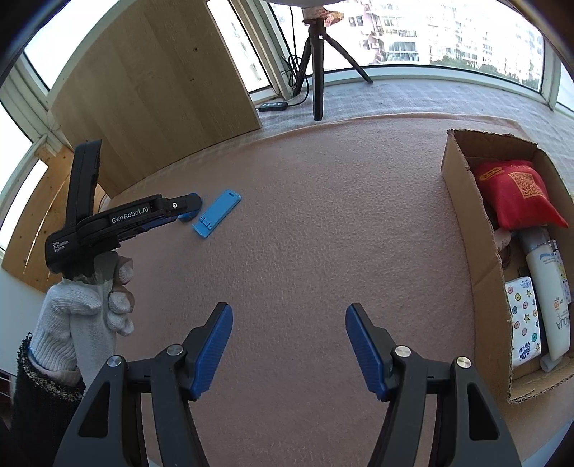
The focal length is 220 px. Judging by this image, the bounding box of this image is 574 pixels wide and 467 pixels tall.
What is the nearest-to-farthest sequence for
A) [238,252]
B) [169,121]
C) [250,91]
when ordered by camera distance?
[238,252]
[169,121]
[250,91]

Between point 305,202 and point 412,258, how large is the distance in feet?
0.453

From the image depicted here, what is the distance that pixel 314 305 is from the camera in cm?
20.2

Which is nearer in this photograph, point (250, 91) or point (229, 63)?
point (229, 63)

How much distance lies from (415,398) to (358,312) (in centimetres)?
5.7

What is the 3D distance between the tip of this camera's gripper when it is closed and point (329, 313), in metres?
0.078

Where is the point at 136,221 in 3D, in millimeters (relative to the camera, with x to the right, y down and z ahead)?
(-127, -23, 153)

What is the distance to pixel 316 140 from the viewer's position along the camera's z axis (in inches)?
12.17

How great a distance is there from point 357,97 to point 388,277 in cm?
36.5

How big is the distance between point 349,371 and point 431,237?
15.1 cm

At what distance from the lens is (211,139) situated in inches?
15.84

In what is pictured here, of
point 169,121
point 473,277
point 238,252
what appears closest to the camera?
point 473,277

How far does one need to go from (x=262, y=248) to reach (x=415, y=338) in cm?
18.6

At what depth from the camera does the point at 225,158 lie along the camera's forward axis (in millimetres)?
369

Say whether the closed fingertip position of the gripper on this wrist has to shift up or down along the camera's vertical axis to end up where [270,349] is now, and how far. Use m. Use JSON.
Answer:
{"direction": "down", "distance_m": 0.059}

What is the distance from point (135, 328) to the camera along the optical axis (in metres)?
0.263

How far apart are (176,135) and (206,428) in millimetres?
516

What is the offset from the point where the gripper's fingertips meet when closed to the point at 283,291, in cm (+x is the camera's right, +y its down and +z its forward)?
(-0.5, 0.5, 9.0)

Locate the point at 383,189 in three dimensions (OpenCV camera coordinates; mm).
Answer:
(111, -69, 234)

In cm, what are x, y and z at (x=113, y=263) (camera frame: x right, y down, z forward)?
(-16.6, 1.4, 16.3)

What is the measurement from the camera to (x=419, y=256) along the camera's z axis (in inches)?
7.39

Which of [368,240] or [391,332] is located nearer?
[391,332]

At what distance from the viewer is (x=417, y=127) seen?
0.858ft

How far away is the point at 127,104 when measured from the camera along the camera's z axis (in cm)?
30.9

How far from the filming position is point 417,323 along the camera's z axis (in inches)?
6.41

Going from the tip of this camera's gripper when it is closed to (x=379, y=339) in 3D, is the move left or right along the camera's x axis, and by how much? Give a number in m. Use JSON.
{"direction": "right", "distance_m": 0.038}

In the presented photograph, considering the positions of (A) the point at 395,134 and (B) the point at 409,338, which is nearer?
(B) the point at 409,338
